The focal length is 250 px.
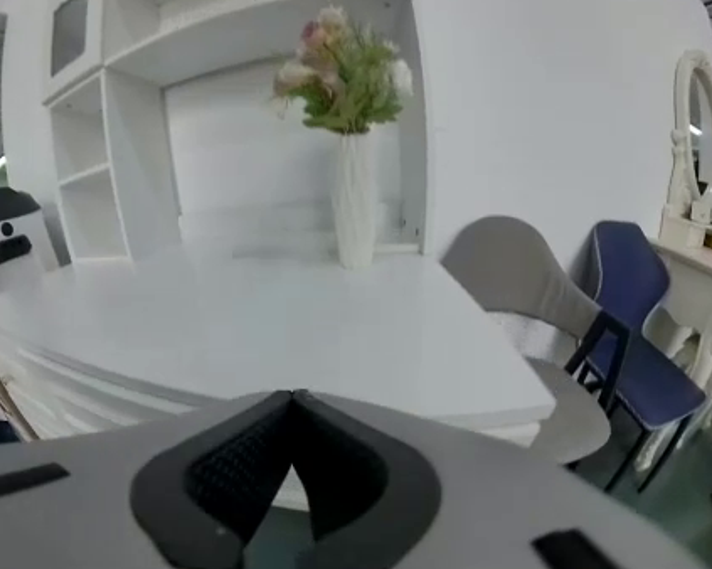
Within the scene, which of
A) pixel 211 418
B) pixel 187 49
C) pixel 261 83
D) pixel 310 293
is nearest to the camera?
pixel 211 418

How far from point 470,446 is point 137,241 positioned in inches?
29.29

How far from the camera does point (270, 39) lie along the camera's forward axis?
43.1 centimetres

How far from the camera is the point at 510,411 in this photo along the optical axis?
16.7 cm

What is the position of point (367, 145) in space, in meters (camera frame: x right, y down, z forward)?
(0.025, -0.210, 0.362)

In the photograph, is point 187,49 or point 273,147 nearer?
point 187,49

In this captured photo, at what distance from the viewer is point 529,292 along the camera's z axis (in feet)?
2.365

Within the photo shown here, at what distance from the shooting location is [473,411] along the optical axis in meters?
0.168

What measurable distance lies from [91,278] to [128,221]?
17.7 cm

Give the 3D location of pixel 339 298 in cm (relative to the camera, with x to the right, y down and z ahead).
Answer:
(-2.1, 1.8, 32.4)

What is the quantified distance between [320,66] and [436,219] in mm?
529

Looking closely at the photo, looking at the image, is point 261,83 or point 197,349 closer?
point 197,349

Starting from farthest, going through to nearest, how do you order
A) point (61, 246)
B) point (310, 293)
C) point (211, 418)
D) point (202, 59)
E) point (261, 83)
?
point (61, 246), point (261, 83), point (202, 59), point (310, 293), point (211, 418)

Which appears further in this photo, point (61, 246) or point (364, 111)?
point (61, 246)

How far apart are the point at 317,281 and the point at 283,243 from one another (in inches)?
10.41

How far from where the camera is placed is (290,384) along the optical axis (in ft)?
0.603

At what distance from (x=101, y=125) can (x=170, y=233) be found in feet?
1.641

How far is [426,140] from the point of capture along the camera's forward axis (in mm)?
420

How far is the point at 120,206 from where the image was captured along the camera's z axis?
427 mm

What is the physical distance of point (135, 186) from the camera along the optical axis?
46.8 cm

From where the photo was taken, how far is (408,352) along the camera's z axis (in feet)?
0.750

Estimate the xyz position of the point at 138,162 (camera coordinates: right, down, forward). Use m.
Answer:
(-0.557, -0.328, 0.471)

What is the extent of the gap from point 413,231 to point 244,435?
545 mm
